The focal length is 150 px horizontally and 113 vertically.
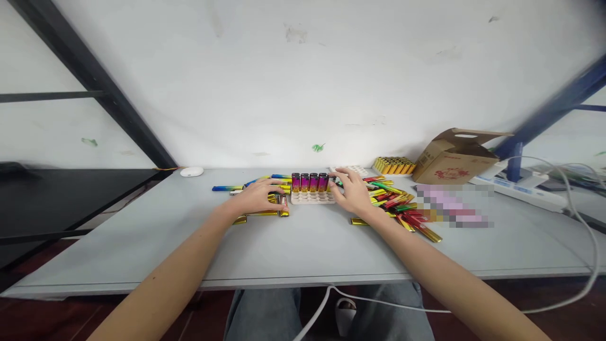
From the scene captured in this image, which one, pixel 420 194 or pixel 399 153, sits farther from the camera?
pixel 399 153

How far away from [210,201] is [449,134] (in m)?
0.696

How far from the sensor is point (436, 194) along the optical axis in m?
0.424

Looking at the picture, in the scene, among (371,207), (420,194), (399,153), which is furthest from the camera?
(399,153)

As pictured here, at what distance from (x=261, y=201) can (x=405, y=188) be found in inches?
17.04

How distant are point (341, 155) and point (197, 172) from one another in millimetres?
487

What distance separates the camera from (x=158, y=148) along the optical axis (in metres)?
0.470

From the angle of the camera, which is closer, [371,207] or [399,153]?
[371,207]

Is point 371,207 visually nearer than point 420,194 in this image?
Yes

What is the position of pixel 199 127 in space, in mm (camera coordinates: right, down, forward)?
(-308, -165, 434)

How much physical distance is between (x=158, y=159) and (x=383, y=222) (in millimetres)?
683

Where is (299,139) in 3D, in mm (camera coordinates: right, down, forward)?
(-20, -130, 478)

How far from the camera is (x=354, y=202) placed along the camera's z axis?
1.042 feet

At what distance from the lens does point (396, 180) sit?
500 mm

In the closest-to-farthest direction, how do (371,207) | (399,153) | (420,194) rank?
(371,207) → (420,194) → (399,153)

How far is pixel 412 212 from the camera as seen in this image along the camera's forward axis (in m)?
0.365

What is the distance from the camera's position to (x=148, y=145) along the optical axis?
1.485 feet

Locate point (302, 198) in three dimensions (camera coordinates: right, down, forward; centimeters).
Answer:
(-1.1, 9.4, 39.8)

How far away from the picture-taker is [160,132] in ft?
1.463

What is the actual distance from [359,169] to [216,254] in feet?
1.616

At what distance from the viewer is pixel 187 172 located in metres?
0.481

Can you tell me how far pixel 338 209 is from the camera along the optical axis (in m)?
0.373

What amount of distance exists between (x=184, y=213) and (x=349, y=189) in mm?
373
